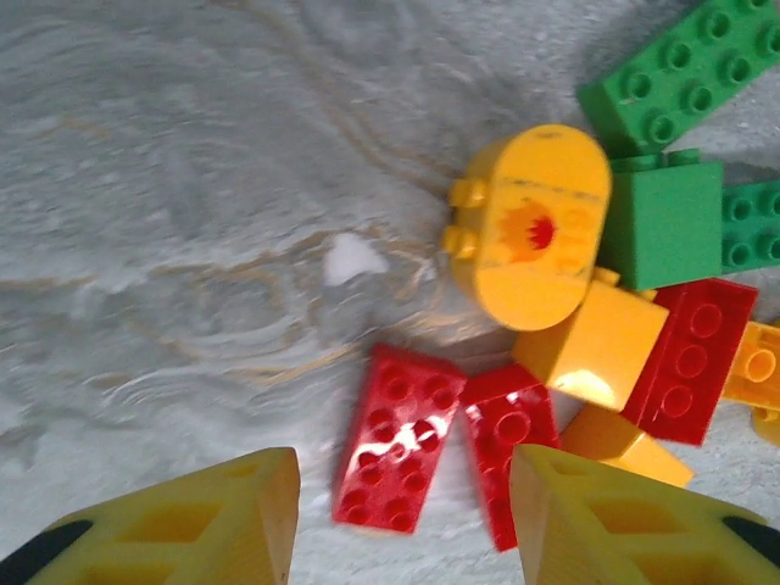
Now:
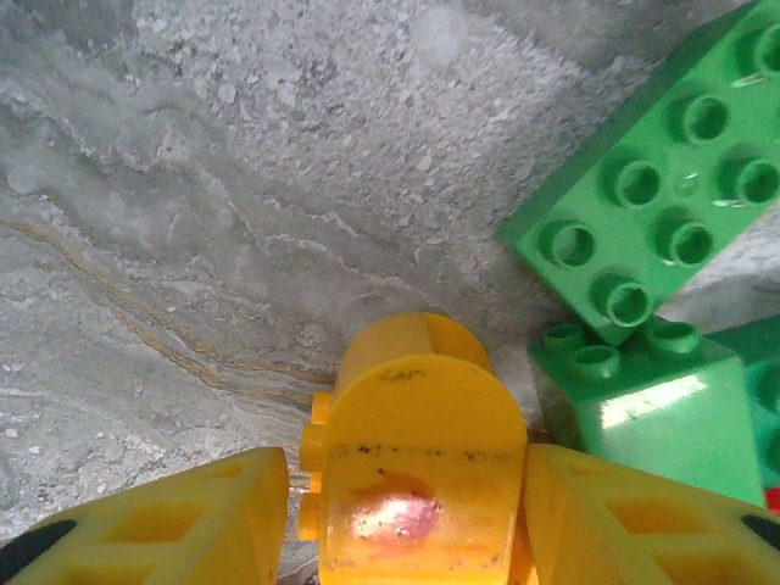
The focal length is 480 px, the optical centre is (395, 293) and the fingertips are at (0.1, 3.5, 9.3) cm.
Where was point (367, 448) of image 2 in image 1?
[520, 182]
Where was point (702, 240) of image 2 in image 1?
[706, 99]
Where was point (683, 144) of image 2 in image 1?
[705, 38]
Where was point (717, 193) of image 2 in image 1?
[716, 74]
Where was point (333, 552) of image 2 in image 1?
[486, 255]
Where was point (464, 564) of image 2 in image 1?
[564, 272]
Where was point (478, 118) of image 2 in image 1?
[578, 15]
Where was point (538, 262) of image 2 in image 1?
[615, 95]
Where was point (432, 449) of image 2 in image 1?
[556, 188]
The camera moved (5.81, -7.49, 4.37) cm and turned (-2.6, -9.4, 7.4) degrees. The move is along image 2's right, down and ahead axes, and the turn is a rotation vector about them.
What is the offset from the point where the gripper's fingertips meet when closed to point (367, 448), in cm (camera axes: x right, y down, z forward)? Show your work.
Same point in image 1: (520, 182)
Lens distortion: small
Without the rotation = (520, 182) rotated by (2.6, 9.4, -7.4) degrees = (592, 130)
Shift in y = 130 - 448 = -318 px
Pixels from centre = 130 - 293 = -163 px
Depth = (focal length * move down - pixels from centre * move ahead) / shift = (480 * (-7.49) - (-163) * 4.37) / (-318) = (-3595.2 - (-712.31)) / (-318) = -2882.89 / (-318) = 9.1 cm
Right of the camera = (x - centre x) * depth / focal length = (367 - 395) * 9.1 / 480 = -0.5 cm
Down from the camera = (y - centre y) * depth / focal length = (448 - 293) * 9.1 / 480 = 2.9 cm
From the fingertips = (right, down, depth) - fingertips = (-0.5, 2.9, 9.1) - (0.1, 3.5, 9.3) = (-0.6, -0.6, -0.2) cm
Between the fingers? yes
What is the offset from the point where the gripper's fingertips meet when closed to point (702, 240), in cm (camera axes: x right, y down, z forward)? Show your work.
Same point in image 1: (706, 99)
Lens distortion: small
Without the rotation = (706, 99) rotated by (2.6, 9.4, -7.4) degrees = (806, -5)
Shift in y = -5 - 240 = -245 px
Pixels from centre = -5 - 293 = -298 px
Depth = (focal length * move down - pixels from centre * move ahead) / shift = (480 * (-7.49) - (-298) * 4.37) / (-245) = (-3595.2 - (-1302.26)) / (-245) = -2292.94 / (-245) = 9.4 cm
Right of the camera = (x - centre x) * depth / focal length = (702 - 395) * 9.4 / 480 = 6.0 cm
Down from the camera = (y - centre y) * depth / focal length = (240 - 293) * 9.4 / 480 = -1.0 cm
From the fingertips = (right, down, depth) - fingertips = (6.0, -1.0, 9.4) - (0.1, 3.5, 9.3) = (5.9, -4.5, 0.1) cm
Between the fingers? no
